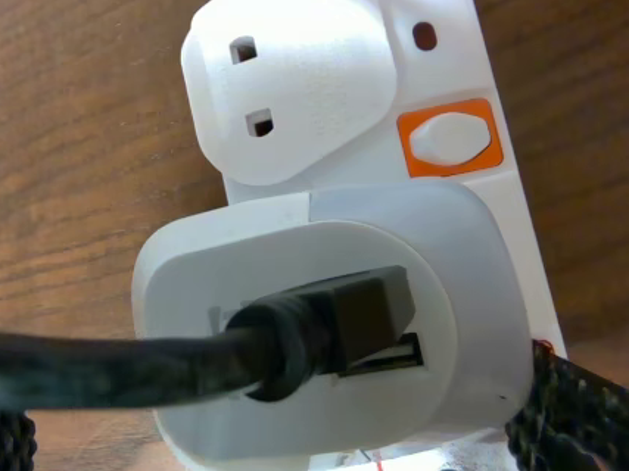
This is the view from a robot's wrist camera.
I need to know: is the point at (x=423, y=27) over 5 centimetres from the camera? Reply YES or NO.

YES

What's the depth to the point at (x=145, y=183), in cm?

14.6 centimetres

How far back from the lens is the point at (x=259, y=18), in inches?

4.3 inches

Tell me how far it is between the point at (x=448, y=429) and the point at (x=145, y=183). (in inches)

4.4 inches

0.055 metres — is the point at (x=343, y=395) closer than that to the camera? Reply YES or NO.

NO

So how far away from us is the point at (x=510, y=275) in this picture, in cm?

7.7 centimetres

